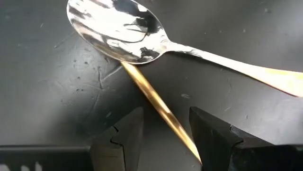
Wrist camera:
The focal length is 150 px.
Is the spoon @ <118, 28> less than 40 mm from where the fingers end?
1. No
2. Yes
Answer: 1
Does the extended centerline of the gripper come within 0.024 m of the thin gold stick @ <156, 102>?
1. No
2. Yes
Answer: 2
